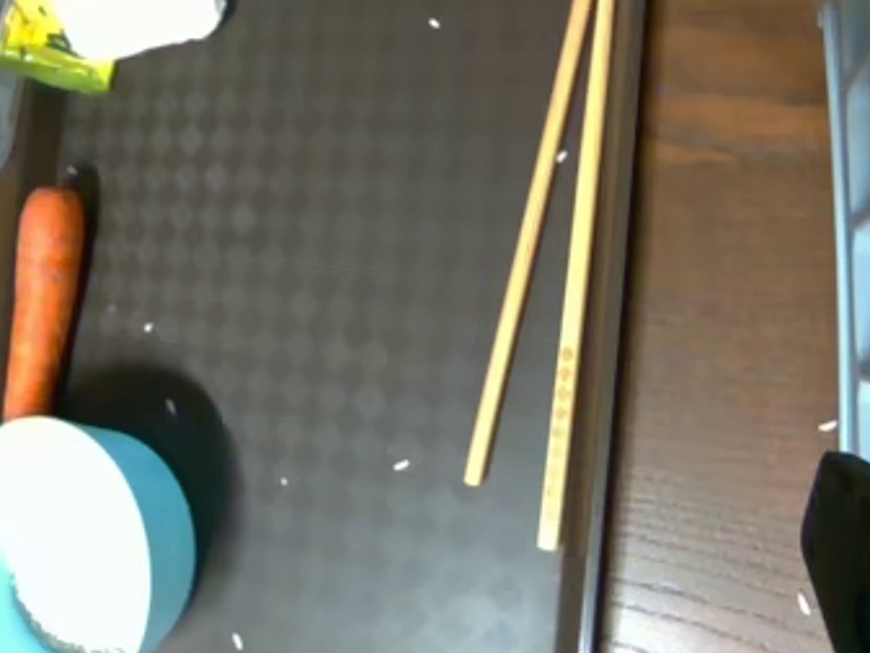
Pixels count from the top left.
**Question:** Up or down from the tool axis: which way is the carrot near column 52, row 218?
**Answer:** Down.

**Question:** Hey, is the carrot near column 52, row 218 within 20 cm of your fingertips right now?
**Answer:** Nope.

